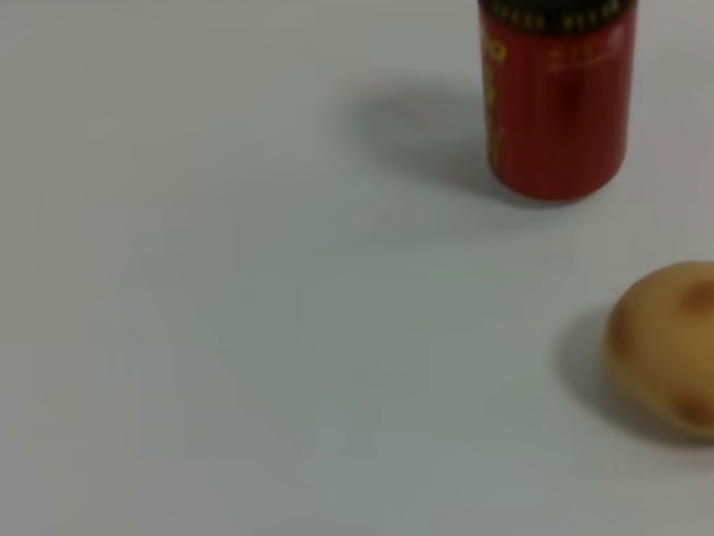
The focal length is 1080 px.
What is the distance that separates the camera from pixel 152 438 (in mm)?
421

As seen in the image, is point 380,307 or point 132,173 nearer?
point 380,307

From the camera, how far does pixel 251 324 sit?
455 millimetres

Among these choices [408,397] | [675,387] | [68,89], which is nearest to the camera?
[675,387]

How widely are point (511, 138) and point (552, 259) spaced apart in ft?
0.18

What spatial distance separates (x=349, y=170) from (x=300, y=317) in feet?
0.30

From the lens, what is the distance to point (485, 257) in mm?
469

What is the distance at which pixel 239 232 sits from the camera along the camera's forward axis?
1.613 ft

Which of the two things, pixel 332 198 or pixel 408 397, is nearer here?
pixel 408 397

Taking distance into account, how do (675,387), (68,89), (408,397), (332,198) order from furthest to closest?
1. (68,89)
2. (332,198)
3. (408,397)
4. (675,387)

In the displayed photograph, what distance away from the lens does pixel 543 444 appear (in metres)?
0.40

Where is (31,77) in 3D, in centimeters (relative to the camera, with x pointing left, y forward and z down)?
(16.6, 58.0, -9.7)

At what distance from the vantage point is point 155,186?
1.693ft

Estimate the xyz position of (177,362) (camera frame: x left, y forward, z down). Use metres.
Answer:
(0.073, 0.446, 0.039)

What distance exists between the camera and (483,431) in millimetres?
410

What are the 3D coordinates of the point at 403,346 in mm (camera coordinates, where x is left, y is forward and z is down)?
(-19, 440, 32)

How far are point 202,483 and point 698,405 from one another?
183 millimetres

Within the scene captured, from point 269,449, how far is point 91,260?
0.13 meters

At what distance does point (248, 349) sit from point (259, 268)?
4.5 cm

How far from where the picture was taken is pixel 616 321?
389 mm

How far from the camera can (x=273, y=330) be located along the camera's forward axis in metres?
0.45

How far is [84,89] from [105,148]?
49mm

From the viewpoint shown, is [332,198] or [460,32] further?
[460,32]
